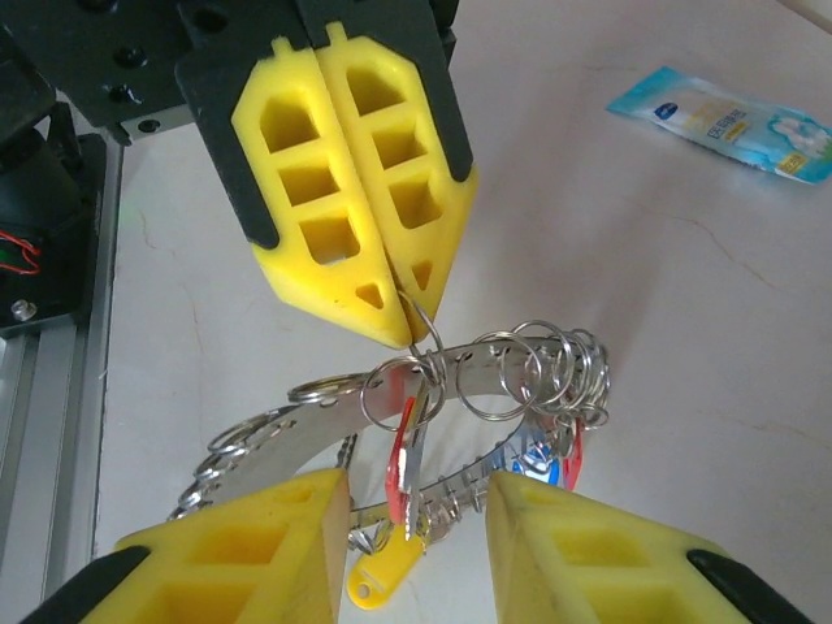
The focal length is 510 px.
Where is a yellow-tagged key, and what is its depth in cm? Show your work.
Pixel: (380, 572)
Edge pixels: (369, 555), (401, 580)
Span in the image = sqrt((401 - 369)^2 + (580 - 555)^2) = 41 px
Real span: about 1.9 cm
Distance from the camera = focal length * real span / span in the image = 510 * 1.9 / 41 = 23.6 cm
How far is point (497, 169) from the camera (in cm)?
40.7
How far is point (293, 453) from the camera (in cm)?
12.9
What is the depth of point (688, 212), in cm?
37.4
